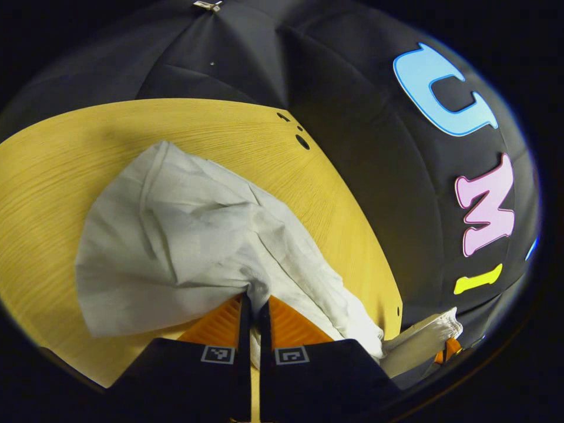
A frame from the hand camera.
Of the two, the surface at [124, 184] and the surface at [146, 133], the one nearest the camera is the surface at [124, 184].
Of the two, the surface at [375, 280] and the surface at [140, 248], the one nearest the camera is the surface at [140, 248].
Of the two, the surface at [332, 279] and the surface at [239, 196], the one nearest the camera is the surface at [239, 196].
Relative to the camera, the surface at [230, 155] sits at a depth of twenty centimetres.
